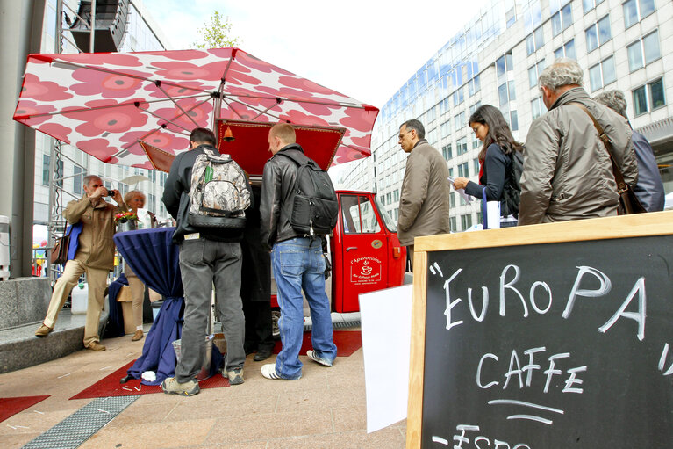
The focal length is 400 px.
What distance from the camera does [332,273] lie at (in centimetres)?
523

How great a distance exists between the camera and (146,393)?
3.13m

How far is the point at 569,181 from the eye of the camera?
1.95 metres

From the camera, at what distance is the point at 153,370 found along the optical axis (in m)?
3.50

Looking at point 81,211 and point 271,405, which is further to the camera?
point 81,211

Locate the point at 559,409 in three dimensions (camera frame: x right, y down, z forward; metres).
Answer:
(0.68, 0.57, 1.23)

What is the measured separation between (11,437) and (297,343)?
6.17 ft

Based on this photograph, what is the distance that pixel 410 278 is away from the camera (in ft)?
22.2

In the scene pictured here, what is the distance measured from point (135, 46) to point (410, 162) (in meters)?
36.0

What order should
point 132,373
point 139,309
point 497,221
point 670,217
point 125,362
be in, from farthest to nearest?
point 139,309 > point 125,362 > point 132,373 > point 497,221 > point 670,217

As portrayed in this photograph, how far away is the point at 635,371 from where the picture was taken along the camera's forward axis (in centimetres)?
115

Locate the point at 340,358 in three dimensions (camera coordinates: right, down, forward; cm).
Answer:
(4, 129, 384)

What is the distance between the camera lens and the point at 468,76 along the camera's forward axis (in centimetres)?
4291

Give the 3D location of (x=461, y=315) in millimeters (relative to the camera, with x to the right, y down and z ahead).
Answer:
(466, 339, 1485)

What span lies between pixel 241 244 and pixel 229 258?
904mm

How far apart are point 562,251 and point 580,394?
44cm

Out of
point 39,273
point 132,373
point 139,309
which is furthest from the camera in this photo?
point 39,273

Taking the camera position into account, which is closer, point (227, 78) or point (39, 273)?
point (227, 78)

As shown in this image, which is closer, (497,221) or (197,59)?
(497,221)

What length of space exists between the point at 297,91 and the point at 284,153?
1.39m

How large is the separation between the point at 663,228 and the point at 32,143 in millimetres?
7188

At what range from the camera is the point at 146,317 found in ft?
21.3

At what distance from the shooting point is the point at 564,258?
4.33ft
